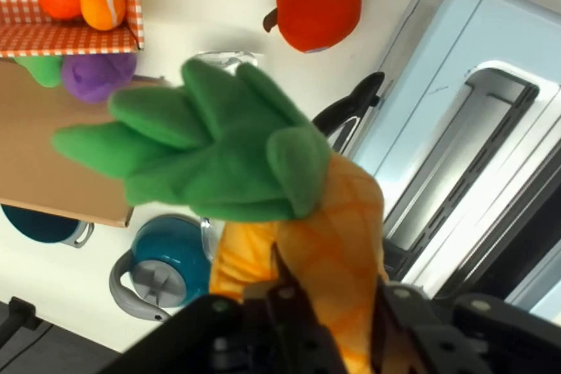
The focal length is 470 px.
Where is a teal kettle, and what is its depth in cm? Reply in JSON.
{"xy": [165, 262], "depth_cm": 56.7}
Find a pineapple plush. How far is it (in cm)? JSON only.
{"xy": [211, 145], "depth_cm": 14.9}
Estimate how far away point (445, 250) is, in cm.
35.5
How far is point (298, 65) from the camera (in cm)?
49.5
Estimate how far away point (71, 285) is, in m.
0.727
